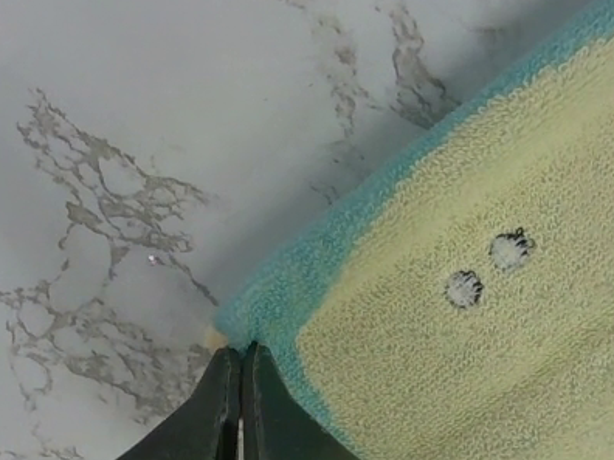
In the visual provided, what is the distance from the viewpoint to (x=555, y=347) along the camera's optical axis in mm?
161

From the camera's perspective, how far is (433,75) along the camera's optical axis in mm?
154

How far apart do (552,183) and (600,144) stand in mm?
14

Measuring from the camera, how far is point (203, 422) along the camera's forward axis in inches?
3.64

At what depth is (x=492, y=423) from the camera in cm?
16.3

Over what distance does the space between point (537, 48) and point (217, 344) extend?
0.347 ft

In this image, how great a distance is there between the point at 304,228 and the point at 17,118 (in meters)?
0.076

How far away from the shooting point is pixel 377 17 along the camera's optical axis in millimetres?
150

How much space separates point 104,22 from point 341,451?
4.44 inches

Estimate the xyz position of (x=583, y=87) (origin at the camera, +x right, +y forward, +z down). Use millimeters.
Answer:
(63, 150, -33)

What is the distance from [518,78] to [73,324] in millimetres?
126

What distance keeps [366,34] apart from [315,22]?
13 millimetres

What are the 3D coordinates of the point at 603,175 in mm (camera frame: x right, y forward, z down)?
(71, 155, -13)

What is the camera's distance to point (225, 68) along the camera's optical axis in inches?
5.84

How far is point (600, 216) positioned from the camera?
0.156 meters

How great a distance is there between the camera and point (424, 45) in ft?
0.502

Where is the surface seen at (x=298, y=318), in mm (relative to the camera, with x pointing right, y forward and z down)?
(-2, 150, 22)

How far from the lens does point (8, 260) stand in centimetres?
15.0
